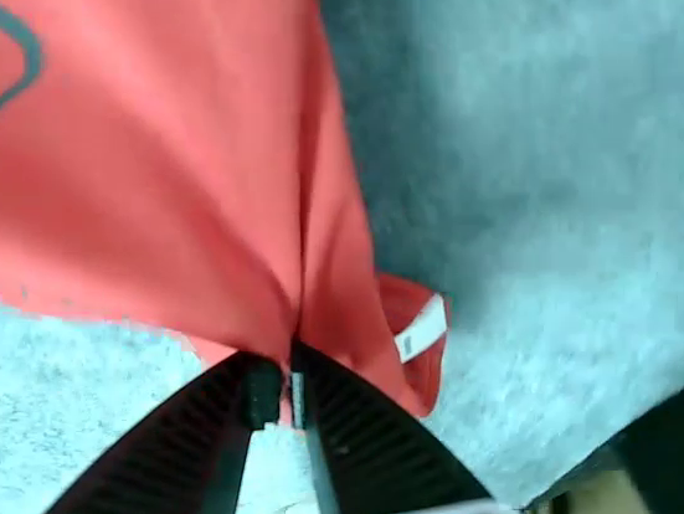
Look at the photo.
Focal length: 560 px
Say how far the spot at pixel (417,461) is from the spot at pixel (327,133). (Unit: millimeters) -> ~81 mm
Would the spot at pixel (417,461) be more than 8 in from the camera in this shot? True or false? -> false
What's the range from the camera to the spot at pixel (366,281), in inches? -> ~6.1 in
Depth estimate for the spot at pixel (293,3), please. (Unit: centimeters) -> ~12.4 cm
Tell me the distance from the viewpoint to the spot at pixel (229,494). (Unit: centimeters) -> ~9.9 cm
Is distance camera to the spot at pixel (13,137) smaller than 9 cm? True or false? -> false
